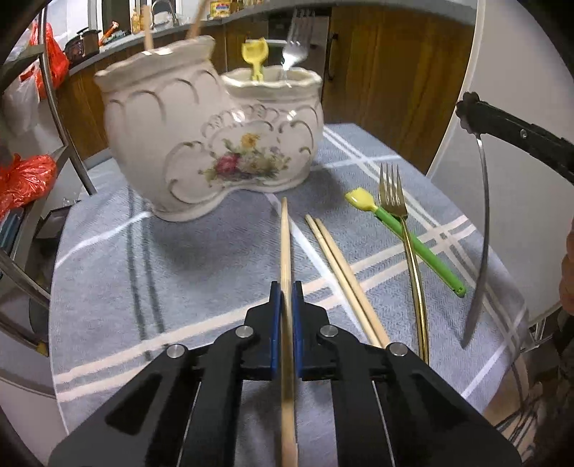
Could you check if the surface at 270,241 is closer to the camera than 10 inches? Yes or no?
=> Yes.
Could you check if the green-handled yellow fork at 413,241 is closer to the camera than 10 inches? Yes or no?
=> Yes.
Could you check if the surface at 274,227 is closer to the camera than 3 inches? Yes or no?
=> No.
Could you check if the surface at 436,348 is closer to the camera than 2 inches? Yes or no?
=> No.
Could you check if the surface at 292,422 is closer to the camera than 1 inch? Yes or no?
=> No.
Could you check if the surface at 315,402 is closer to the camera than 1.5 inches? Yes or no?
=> No.
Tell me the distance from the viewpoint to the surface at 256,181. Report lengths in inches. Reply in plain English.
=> The camera depth at the surface at 256,181 is 7.1 inches.
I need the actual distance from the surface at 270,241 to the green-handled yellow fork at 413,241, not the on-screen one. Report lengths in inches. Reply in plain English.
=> The vector from the surface at 270,241 to the green-handled yellow fork at 413,241 has a length of 4.6 inches.
